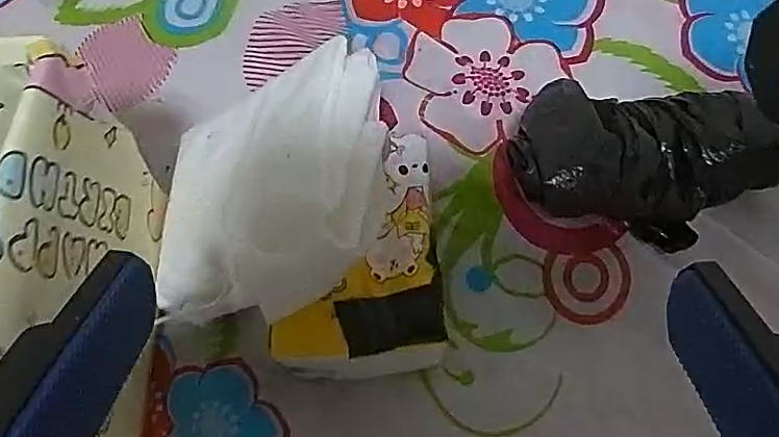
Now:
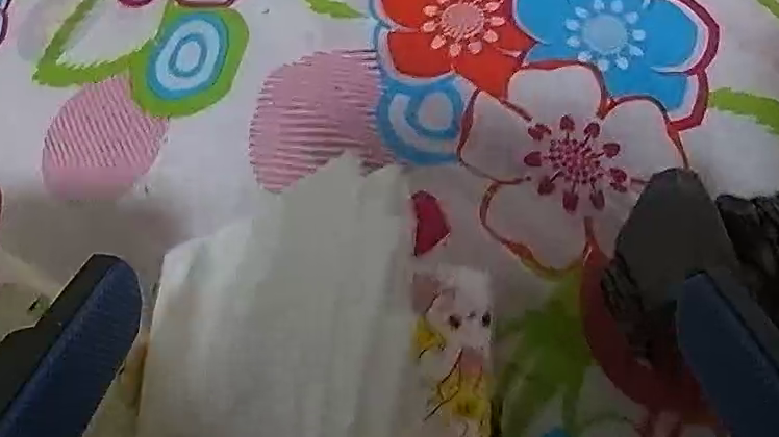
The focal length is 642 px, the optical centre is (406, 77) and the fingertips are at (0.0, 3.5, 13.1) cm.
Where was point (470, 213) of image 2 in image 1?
[411, 112]
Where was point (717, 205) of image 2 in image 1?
[593, 103]
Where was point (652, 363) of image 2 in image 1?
[550, 218]
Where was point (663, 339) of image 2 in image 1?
[557, 199]
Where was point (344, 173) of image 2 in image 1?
[333, 46]
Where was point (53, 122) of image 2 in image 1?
[75, 51]
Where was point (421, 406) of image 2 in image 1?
[378, 227]
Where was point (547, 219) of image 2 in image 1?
[468, 118]
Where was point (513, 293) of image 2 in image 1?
[444, 166]
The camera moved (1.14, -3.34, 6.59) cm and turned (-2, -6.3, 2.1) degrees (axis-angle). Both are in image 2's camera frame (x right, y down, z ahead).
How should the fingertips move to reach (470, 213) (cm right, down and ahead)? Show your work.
Match in image 1: (411, 112)
Lens distortion: small
Without the rotation = (411, 112) rotated by (2, 6.3, -2.1) degrees = (483, 88)
Parallax in y = 88 - 213 = -125 px
Pixels from centre = 88 - 77 = 11 px
Depth = (focal length * move down - pixels from centre * move ahead) / parallax = (642 * (-3.34) - 11 * 6.59) / (-125) = (-2144.28 - 72.49) / (-125) = -2216.77 / (-125) = 17.7 cm
Right of the camera = (x - centre x) * depth / focal length = (470 - 406) * 17.7 / 642 = 1.8 cm
Down from the camera = (y - centre y) * depth / focal length = (213 - 77) * 17.7 / 642 = 3.7 cm
From the fingertips = (right, down, depth) - fingertips = (1.8, 3.7, 17.7) - (0.0, 3.5, 13.1) = (1.8, 0.2, 4.6) cm
Between the fingers? no
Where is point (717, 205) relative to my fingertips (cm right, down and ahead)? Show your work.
Match in image 1: (593, 103)
Lens distortion: too large to triangulate
Depth ~ 14.0 cm
Right of the camera ~ 7.5 cm
Down from the camera ~ 3.1 cm
From the fingertips = (right, down, depth) - fingertips = (7.5, 3.1, 14.0) - (0.0, 3.5, 13.1) = (7.5, -0.4, 0.9) cm
Between the fingers? no
